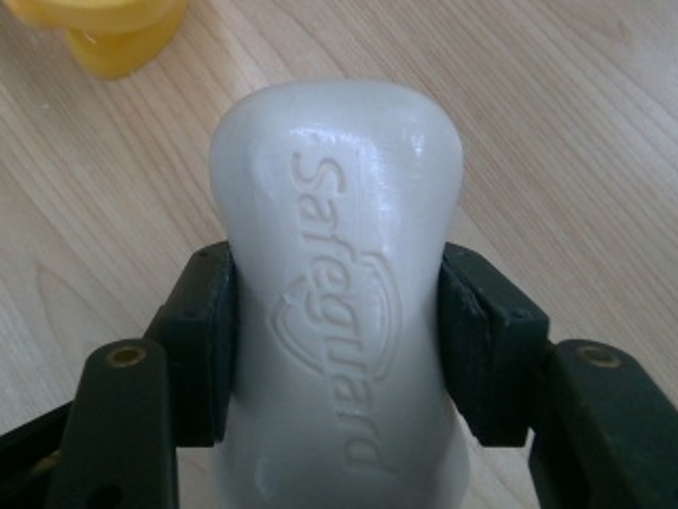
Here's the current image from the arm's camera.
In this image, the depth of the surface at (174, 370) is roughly 7 cm.
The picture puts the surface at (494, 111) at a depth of 17 cm.
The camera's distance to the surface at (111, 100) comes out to 16 cm.
